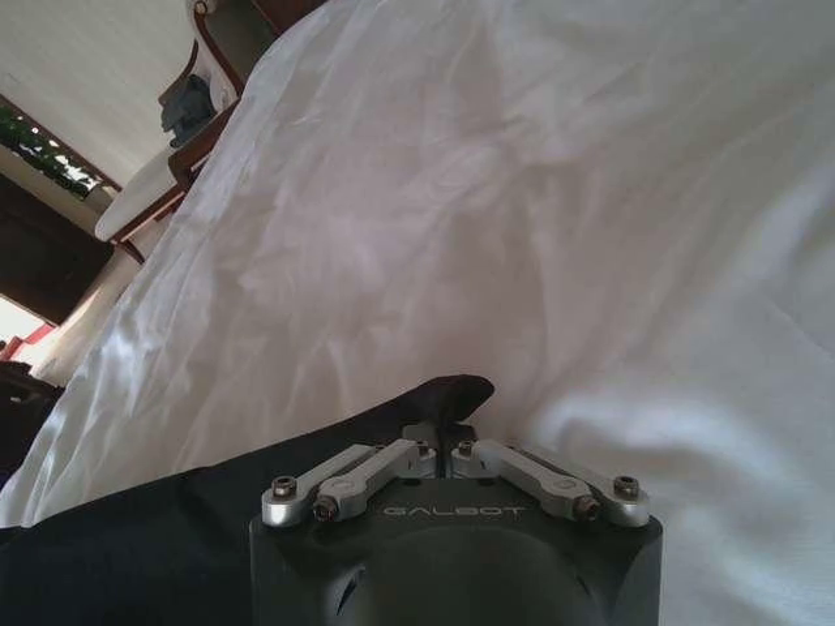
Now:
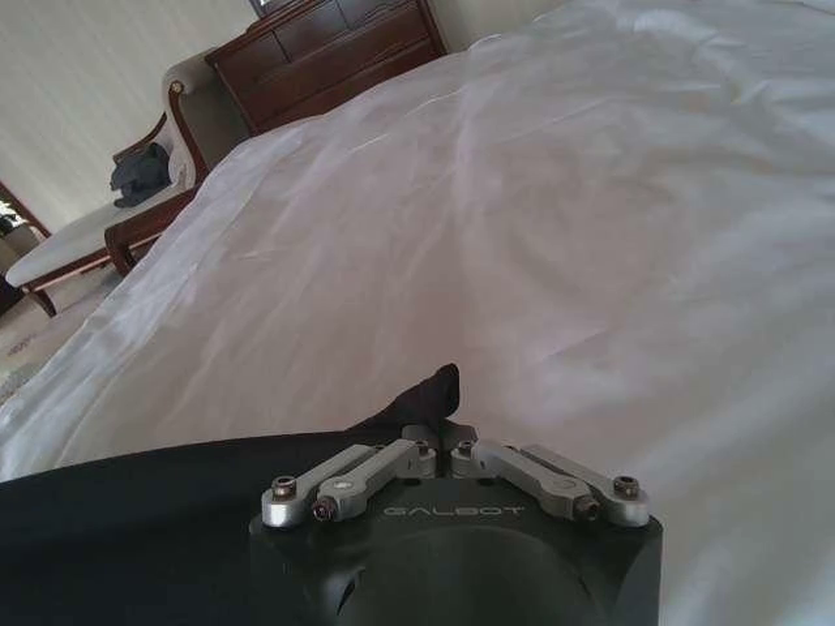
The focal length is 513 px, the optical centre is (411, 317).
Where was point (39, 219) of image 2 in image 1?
[109, 176]
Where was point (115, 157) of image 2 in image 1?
[160, 99]
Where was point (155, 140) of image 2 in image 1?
[193, 72]
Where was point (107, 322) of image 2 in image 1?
[188, 216]
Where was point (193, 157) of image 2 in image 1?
[231, 79]
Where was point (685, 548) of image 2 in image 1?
[703, 184]
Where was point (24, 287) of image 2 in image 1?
[112, 240]
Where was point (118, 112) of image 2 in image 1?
[152, 52]
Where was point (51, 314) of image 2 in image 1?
[141, 262]
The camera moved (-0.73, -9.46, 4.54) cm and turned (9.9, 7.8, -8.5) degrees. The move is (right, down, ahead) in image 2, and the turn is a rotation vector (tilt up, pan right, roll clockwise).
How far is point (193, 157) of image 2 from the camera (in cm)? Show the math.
Match in image 1: (231, 79)
Lens distortion: small
With the camera's turn undone = (231, 79) rotated by (-9.9, -7.8, 8.5) degrees = (195, 142)
Parallax in y = 142 - 157 = -15 px
Pixels from centre = 142 - 317 = -175 px
Depth = (focal length × move down - pixels from centre × move ahead) / parallax = (513 × (-9.46) - (-175) × 4.54) / (-15) = (-4852.98 - (-794.5)) / (-15) = -4058.48 / (-15) = 270.6 cm
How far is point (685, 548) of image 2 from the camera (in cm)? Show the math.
Match in image 1: (703, 184)
Lens distortion: small
With the camera's turn undone = (703, 184) rotated by (-9.9, -7.8, 8.5) degrees = (620, 316)
Parallax in y = 316 - 548 = -232 px
Pixels from centre = 316 - 317 = -1 px
Depth = (focal length × move down - pixels from centre × move ahead) / parallax = (513 × (-9.46) - (-1) × 4.54) / (-232) = (-4852.98 - (-4.54)) / (-232) = -4848.44 / (-232) = 20.9 cm
